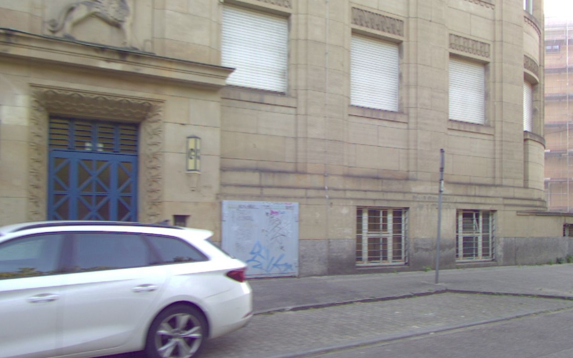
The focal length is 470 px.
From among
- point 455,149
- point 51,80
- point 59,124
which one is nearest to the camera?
point 51,80

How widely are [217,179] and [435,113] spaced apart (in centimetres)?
657

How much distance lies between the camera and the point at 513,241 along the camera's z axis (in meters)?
14.2

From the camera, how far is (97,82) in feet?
27.7

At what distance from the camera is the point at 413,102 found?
1259 cm

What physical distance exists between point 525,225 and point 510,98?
369 cm

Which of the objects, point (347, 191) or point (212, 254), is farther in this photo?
point (347, 191)

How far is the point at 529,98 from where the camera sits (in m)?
16.6

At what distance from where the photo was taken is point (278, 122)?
1063 cm

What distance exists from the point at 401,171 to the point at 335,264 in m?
3.13

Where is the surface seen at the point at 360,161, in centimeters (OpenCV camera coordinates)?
(181, -41, 1174)

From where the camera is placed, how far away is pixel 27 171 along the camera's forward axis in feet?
25.6

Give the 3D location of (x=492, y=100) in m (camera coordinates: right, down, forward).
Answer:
(6.00, -2.18, 14.34)

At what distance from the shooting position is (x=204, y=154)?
30.8 feet

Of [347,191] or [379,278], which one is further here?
[347,191]

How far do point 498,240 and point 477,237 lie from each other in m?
0.72

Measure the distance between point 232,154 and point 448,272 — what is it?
19.2ft

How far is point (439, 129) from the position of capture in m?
13.1

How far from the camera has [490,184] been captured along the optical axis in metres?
13.9

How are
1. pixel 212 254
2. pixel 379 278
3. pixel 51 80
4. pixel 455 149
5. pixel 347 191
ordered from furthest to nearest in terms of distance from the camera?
pixel 455 149 > pixel 347 191 > pixel 379 278 > pixel 51 80 > pixel 212 254

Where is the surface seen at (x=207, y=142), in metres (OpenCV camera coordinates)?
(-1.57, -0.69, 9.42)

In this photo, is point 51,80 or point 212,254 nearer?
point 212,254

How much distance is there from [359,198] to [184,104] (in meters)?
4.72
